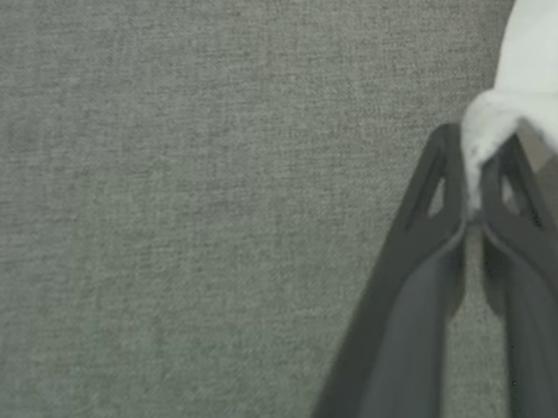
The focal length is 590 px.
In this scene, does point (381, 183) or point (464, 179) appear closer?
point (464, 179)

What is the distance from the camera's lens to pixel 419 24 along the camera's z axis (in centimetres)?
15.5

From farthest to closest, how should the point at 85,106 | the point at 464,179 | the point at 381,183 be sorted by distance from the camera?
the point at 85,106, the point at 381,183, the point at 464,179

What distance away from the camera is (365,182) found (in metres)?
0.147

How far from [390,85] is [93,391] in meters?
0.098

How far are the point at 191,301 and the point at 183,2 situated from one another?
8.5 cm

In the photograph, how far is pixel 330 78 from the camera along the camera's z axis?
15.7 cm

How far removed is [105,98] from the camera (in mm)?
171

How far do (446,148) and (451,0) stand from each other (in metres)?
0.084

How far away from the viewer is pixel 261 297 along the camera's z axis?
147mm

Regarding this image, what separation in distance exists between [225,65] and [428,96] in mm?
56

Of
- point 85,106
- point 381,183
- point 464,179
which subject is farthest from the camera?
point 85,106

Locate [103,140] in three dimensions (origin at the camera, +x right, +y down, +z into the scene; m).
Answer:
(-0.044, -0.019, 0.167)

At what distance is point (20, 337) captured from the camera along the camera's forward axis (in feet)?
0.519

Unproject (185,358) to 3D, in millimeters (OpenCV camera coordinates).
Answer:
(-19, 33, 148)

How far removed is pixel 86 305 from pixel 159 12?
0.081 meters

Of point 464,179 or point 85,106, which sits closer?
point 464,179

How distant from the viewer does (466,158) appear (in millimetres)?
87

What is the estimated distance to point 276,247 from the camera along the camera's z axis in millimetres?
149

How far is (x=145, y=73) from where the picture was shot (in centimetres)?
17.0

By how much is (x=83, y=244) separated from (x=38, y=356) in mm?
26

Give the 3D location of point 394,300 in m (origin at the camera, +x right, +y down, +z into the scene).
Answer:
(0.013, 0.011, 0.069)
